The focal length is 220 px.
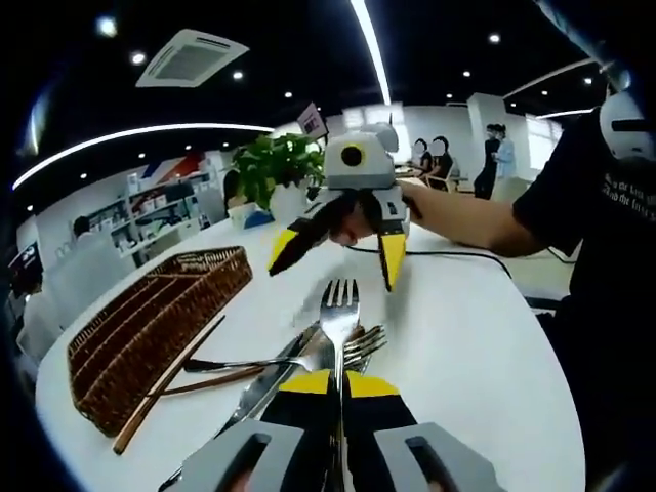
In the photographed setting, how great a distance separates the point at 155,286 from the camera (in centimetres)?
28.0

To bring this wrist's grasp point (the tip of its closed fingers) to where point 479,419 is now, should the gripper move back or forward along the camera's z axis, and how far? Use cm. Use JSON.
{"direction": "back", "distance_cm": 3.6}

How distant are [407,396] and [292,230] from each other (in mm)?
180

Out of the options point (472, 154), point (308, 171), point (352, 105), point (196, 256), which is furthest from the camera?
point (352, 105)

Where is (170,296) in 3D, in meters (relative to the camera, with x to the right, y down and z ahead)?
(-0.255, 0.046, 0.250)

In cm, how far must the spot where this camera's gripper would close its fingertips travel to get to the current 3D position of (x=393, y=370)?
5.6

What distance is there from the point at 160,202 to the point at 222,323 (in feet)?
13.825

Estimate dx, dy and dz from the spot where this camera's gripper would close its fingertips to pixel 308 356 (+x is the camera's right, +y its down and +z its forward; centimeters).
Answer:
(-2.3, 2.2, 3.9)

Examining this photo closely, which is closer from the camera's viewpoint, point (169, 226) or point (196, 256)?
point (196, 256)

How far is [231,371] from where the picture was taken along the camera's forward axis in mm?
162

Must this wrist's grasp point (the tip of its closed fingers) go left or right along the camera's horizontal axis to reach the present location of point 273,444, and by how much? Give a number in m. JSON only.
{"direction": "left", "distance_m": 0.017}

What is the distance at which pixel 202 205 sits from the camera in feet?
4.709

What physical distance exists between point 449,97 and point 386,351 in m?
5.270

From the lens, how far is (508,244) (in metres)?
0.270

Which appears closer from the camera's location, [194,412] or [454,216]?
[194,412]

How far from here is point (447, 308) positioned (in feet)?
0.645

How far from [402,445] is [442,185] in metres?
2.962

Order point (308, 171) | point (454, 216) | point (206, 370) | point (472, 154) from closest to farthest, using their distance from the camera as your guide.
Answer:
point (206, 370), point (454, 216), point (308, 171), point (472, 154)

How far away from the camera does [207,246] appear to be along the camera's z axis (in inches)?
24.83

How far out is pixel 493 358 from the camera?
0.128 metres

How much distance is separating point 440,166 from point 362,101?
2868 mm

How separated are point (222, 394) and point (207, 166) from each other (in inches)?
228.53

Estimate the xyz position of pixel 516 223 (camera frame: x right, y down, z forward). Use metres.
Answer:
(0.281, -0.068, 0.255)

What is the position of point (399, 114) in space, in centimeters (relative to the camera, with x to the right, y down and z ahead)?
(131.7, -338.0, 380.1)

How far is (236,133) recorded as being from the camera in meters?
4.196

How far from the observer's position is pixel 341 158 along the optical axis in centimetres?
21.7

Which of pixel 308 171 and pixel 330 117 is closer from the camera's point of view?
pixel 308 171
